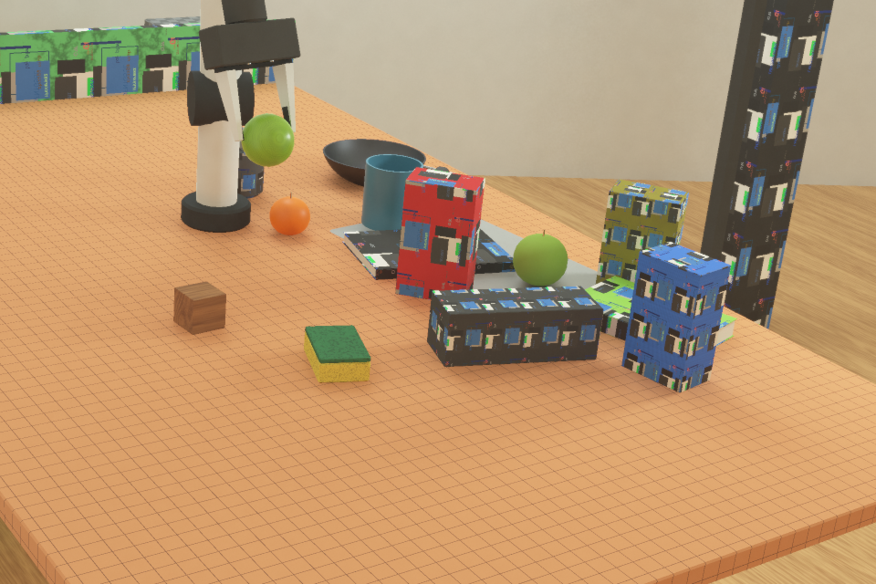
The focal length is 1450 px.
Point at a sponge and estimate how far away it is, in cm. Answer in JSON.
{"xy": [337, 353], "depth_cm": 177.6}
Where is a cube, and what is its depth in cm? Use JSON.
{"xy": [200, 307], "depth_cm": 185.6}
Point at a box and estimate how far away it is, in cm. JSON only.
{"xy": [638, 225], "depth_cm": 209.5}
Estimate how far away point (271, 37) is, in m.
1.85
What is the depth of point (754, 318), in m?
3.96
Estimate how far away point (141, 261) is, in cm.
207.8
